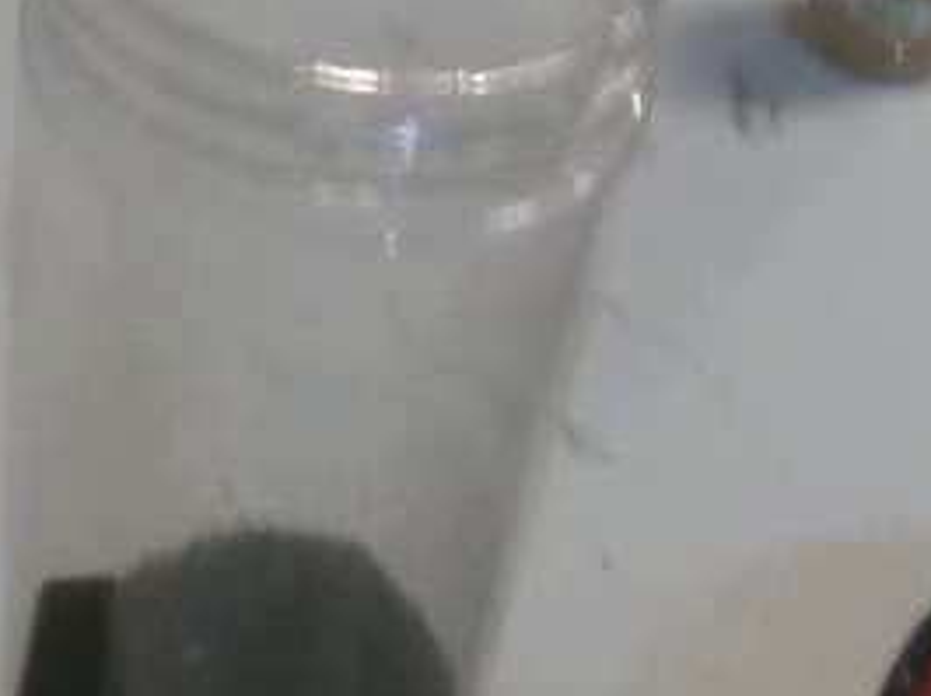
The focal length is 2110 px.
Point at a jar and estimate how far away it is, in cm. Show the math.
Pixel: (239, 463)
Opposite edges: (14, 261), (563, 352)
Size in the image = sqrt((563 - 14)^2 + (352 - 261)^2) = 556 px
Actual size ≈ 5.8 cm
Depth = focal length * actual size / size in the image = 2110 * 5.8 / 556 = 22.0 cm
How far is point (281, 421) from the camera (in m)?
0.208
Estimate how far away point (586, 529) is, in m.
0.374
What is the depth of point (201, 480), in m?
0.215
